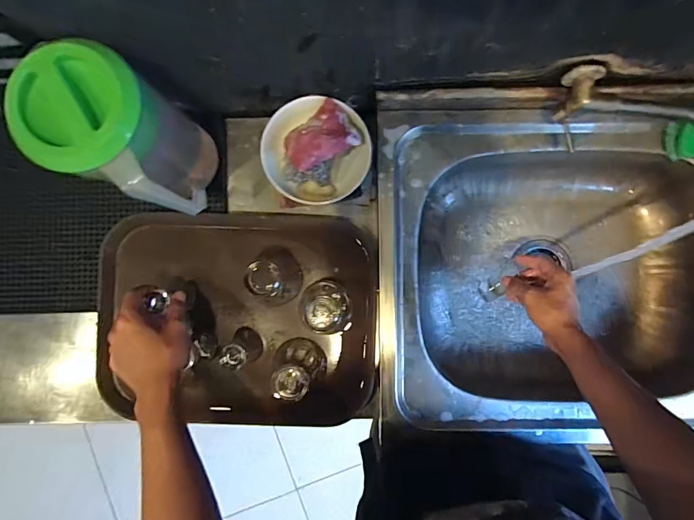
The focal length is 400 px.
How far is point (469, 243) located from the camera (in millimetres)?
705

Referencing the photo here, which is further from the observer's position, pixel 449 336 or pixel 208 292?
pixel 449 336

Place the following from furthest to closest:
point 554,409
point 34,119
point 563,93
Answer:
point 554,409
point 563,93
point 34,119

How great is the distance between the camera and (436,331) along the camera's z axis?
0.70 m

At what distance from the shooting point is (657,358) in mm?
652

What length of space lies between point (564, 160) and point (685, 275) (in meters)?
0.27

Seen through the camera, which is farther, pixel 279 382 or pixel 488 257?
pixel 488 257

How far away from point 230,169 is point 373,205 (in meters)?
0.23

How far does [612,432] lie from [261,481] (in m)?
1.25

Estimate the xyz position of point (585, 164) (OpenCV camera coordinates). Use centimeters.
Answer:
(41.3, -16.4, 65.6)

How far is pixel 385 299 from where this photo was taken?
22.99 inches

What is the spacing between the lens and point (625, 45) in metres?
0.41

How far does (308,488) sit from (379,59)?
139.8 cm

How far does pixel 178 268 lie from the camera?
0.64m

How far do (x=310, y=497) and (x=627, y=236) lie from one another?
127.4 cm

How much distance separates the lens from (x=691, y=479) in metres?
0.32

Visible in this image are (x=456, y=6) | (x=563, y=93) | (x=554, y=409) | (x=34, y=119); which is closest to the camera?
(x=456, y=6)

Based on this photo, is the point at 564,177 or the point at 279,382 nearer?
the point at 279,382

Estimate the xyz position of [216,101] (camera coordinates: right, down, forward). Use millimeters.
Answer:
(-186, -228, 587)

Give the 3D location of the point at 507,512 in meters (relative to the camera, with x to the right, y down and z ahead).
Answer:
(0.158, 0.246, 0.386)

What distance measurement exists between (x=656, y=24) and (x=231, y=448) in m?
1.47

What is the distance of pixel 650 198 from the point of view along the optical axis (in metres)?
0.64

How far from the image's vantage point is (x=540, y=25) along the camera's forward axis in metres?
0.38
